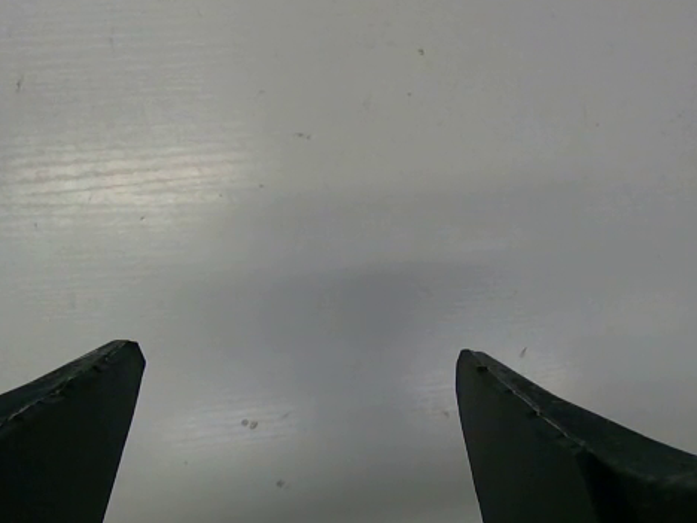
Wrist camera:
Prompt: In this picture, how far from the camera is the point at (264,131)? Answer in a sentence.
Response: The z-distance from the camera to the point at (264,131) is 30.7 cm.

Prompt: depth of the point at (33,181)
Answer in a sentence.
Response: Along the camera's viewing axis, the point at (33,181) is 28.8 cm out.

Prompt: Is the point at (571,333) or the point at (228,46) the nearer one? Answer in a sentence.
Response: The point at (571,333) and the point at (228,46) differ in depth, and the closer of them is the point at (228,46).

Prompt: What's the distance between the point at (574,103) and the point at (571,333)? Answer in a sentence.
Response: Taking depth into account, the point at (574,103) and the point at (571,333) are 13.1 cm apart.

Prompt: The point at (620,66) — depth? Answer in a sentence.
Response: Seen from the camera, the point at (620,66) lies at a depth of 33.9 cm.

